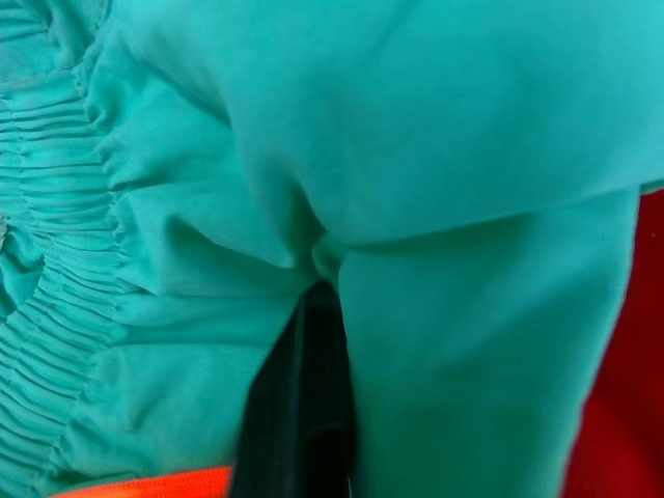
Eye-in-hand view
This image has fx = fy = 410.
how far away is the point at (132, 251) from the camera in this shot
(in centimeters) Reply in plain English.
The point at (132, 251) sits about 9.7 cm away.

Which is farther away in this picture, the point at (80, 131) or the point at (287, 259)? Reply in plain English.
I think the point at (80, 131).

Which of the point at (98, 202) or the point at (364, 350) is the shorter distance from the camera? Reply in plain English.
The point at (364, 350) is closer.

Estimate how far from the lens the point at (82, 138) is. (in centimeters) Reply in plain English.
10.3 cm or so.

